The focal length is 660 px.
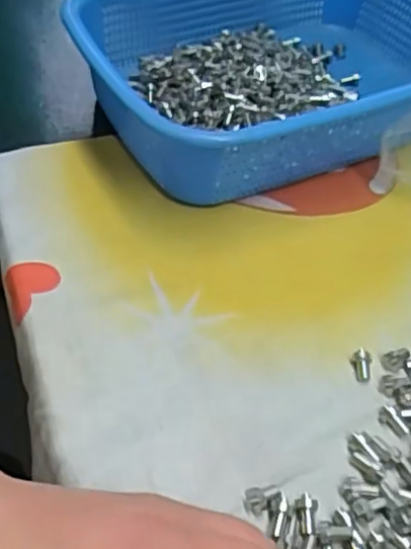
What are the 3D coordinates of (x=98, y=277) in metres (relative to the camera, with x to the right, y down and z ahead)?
(-0.061, 0.001, 0.372)

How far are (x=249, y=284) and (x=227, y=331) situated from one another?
0.033 meters

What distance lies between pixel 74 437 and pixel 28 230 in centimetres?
13.9

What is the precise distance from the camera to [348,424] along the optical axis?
0.323m

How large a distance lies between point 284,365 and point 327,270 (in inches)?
2.63

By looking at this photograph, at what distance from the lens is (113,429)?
31.1cm

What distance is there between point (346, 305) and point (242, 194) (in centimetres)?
9.8

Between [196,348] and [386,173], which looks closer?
[196,348]

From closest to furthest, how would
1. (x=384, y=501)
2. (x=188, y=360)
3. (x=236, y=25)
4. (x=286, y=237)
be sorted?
(x=384, y=501) < (x=188, y=360) < (x=286, y=237) < (x=236, y=25)

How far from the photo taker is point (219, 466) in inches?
11.94

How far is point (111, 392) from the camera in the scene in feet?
1.067

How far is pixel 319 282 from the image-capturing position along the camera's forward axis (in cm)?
37.5

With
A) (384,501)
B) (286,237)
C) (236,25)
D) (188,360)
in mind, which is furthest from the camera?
(236,25)

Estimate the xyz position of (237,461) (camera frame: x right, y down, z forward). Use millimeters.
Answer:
(14, 83, 306)

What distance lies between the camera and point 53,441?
31.0 cm

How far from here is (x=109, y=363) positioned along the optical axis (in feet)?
1.098

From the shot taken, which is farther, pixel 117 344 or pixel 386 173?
pixel 386 173

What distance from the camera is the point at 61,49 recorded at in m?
0.536

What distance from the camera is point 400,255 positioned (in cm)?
39.4

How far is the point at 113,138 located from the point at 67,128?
0.047 meters

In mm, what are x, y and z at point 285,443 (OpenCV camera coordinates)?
(37, 77, 315)

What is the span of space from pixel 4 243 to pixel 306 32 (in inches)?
13.17
